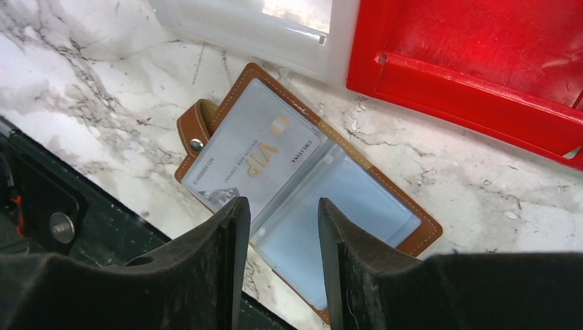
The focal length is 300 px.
The separation between the fingertips and the white VIP credit card near (260,147) measures 5.6 centimeters.
